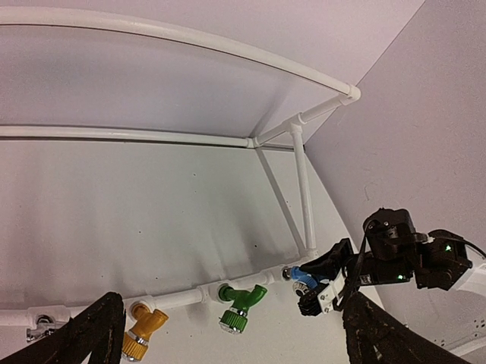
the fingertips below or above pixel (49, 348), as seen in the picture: above
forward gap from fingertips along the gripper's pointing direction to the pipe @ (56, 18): 19cm
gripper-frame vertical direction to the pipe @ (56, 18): up
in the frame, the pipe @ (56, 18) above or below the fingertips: above
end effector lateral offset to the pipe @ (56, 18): left 20cm
